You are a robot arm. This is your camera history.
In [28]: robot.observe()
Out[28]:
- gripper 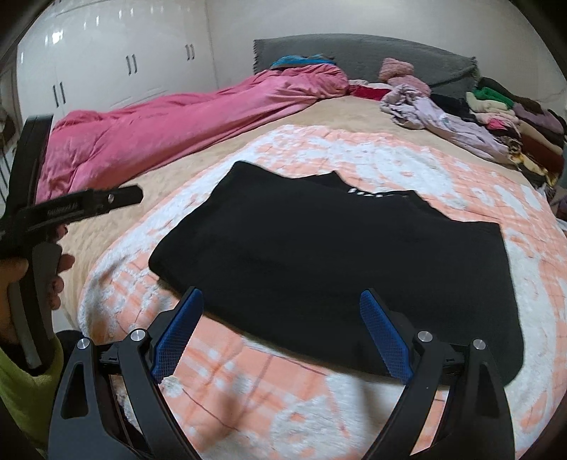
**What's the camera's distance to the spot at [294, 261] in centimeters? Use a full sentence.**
The camera is separated from the spot at [294, 261] by 20.6 cm.

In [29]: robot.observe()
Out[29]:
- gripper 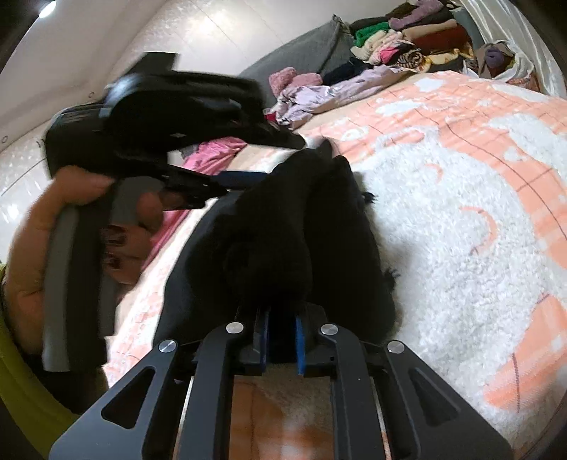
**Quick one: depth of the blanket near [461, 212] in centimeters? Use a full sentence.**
From where the picture was taken, the blanket near [461, 212] is about 12.1 cm away.

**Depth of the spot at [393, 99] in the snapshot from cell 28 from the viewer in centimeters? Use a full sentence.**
The spot at [393, 99] in the snapshot from cell 28 has a depth from the camera of 81.1 cm.

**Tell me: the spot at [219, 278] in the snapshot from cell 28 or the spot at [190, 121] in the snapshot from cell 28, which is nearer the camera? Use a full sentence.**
For the spot at [219, 278] in the snapshot from cell 28 versus the spot at [190, 121] in the snapshot from cell 28, closer to the camera is the spot at [219, 278] in the snapshot from cell 28.

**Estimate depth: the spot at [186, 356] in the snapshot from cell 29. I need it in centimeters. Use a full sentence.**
In camera coordinates, the spot at [186, 356] in the snapshot from cell 29 has a depth of 6.5 cm.

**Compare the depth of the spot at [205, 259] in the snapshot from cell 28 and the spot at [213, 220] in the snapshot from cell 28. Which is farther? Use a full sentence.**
Looking at the spot at [205, 259] in the snapshot from cell 28 and the spot at [213, 220] in the snapshot from cell 28, the one further back is the spot at [213, 220] in the snapshot from cell 28.

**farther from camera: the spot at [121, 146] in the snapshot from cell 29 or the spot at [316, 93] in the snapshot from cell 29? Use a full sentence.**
Of the two, the spot at [121, 146] in the snapshot from cell 29 and the spot at [316, 93] in the snapshot from cell 29, the farther is the spot at [316, 93] in the snapshot from cell 29.

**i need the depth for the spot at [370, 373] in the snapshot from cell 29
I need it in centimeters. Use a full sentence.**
The spot at [370, 373] in the snapshot from cell 29 sits 6.2 cm from the camera.

